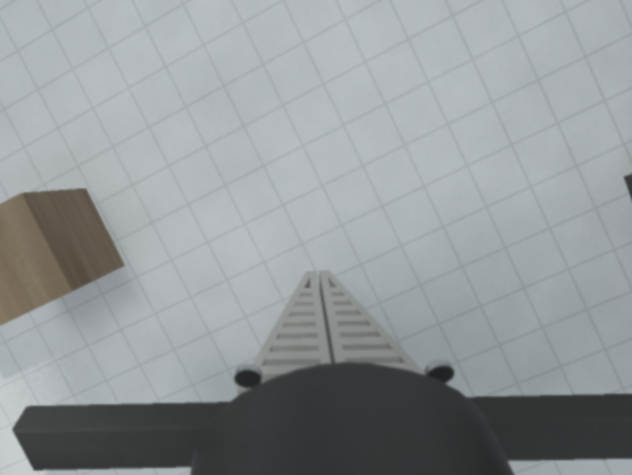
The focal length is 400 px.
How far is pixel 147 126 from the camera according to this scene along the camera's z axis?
130mm

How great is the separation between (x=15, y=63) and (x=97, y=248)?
0.072 m

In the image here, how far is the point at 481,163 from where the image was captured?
0.432 feet

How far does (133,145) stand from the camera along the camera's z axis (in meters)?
0.131

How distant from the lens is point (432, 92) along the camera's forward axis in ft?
0.419

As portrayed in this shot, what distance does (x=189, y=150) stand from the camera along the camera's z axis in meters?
0.131

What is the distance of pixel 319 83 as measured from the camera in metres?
0.127

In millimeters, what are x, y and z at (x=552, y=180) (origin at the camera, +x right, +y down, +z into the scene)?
(74, -18, 132)

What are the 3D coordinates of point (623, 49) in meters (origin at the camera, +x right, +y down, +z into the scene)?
(0.093, -0.057, 0.126)

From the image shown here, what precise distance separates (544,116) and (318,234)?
8.0 centimetres

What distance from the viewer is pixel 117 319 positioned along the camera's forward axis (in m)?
0.142

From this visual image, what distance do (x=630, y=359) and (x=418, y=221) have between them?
0.082 m

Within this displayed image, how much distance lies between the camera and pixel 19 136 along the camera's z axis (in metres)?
0.131

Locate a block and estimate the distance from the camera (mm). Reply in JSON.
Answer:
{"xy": [28, 253], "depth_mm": 106}
